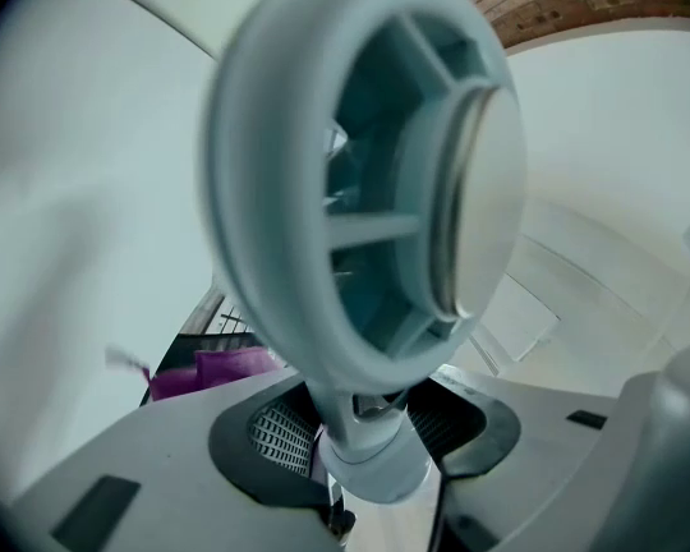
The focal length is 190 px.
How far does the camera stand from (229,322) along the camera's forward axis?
3258mm

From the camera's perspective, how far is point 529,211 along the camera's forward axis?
1.591 m

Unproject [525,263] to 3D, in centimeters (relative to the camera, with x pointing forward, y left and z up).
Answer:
(164.9, -201.9, 12.9)

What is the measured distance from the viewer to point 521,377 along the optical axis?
4.714 feet

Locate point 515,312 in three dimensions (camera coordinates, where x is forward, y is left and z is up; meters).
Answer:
(1.296, -1.457, -0.325)

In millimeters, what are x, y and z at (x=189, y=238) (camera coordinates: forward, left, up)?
(394, 370, 87)

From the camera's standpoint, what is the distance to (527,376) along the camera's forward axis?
1.390 meters

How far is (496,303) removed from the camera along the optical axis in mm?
1497

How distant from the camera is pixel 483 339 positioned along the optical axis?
155.9 cm

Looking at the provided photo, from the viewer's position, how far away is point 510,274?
1828mm

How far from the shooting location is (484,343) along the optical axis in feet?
5.026

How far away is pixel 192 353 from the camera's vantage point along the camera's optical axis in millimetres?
700
